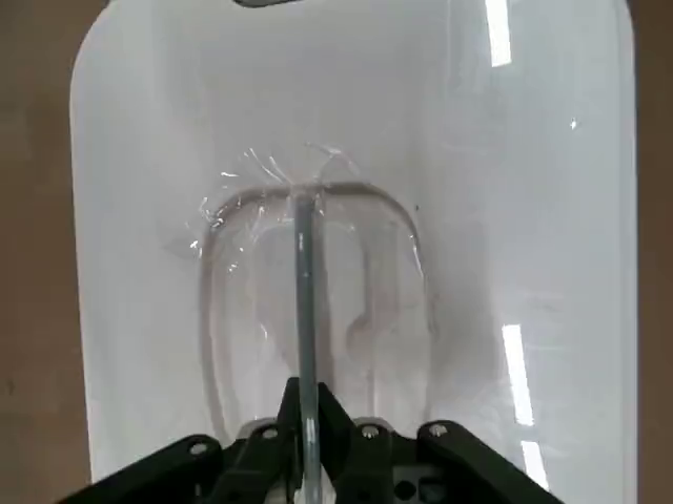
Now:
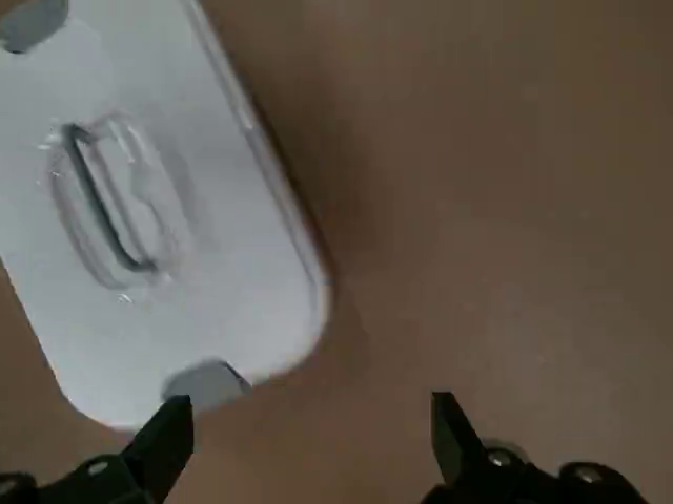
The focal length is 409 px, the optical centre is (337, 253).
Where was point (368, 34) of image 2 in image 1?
out of view
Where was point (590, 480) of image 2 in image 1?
on the gripper
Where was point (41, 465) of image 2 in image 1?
[70, 429]
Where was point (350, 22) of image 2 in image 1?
out of view
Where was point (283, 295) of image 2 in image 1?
hidden
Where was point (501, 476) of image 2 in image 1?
on the gripper
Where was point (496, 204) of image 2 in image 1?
out of view
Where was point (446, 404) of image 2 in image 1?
on the gripper
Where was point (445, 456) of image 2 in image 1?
on the gripper
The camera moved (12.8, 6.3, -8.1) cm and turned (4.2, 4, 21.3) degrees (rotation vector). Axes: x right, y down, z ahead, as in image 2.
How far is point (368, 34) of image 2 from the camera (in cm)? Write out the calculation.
Same point in image 1: out of view, so can't triangulate
Depth: about 29.1 cm
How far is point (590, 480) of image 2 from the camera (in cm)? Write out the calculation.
Same point in image 1: it moves with the camera, so can't triangulate
Depth: about 8.7 cm
